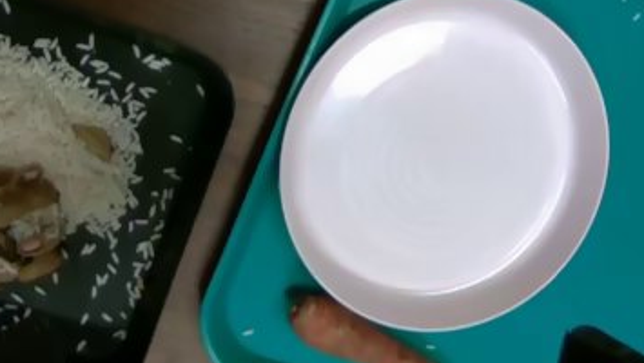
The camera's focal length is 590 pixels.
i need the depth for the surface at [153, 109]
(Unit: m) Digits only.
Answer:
0.293
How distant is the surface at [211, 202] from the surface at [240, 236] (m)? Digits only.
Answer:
0.024
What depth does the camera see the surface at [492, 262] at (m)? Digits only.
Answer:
0.355
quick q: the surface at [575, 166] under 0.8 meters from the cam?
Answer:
Yes.
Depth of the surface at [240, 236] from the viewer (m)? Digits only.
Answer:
0.314
